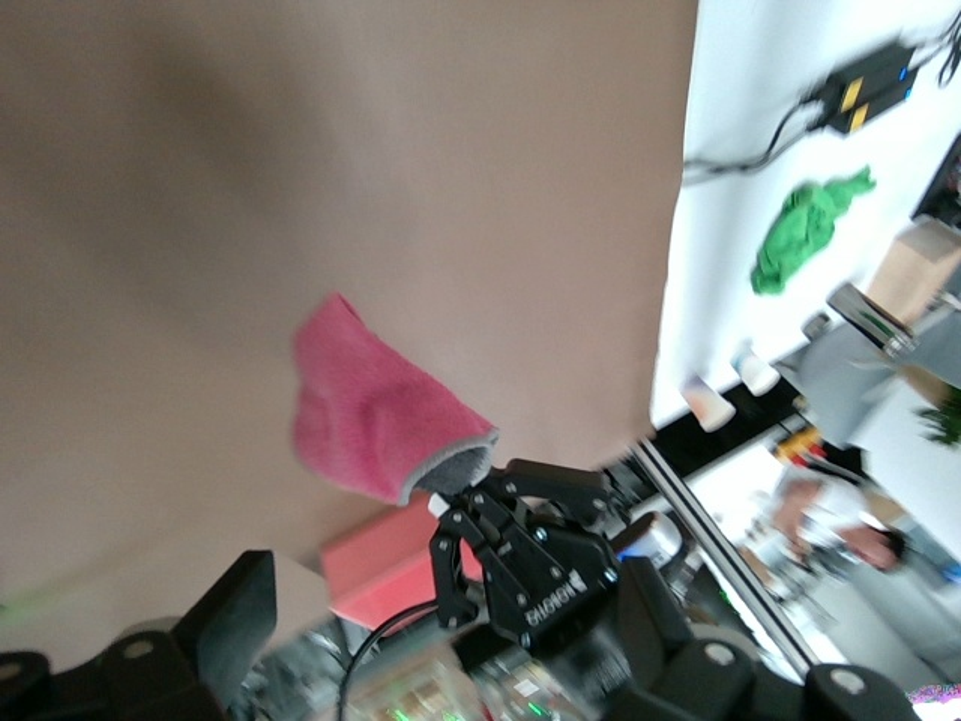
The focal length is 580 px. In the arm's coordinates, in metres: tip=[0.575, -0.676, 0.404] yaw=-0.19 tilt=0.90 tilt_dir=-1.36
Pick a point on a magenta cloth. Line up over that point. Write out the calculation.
Magenta cloth: pixel (379, 427)
Going straight down, the gripper lands at: (200, 52)
Error right in the image ≈ 0.012 m
Error up in the image ≈ -0.122 m
Image right, in the arm's axes = (cos(yaw), sin(yaw)) = (cos(-0.19), sin(-0.19)) = (0.982, -0.189)
Image up, in the arm's axes = (-sin(yaw), cos(yaw)) = (0.189, 0.982)
Move = error right * image right + error up * image up = 0.012 * (0.982, -0.189) + (-0.122) * (0.189, 0.982) = (-0.011, -0.122) m
New position = tip + move = (0.575, -0.676) + (-0.011, -0.122) = (0.564, -0.798) m
Distance to move = sqrt((-0.011)^2 + (-0.122)^2) = 0.122 m
Lined up before moving (within 0.02 m)? 0.122 >= 0.02, so no
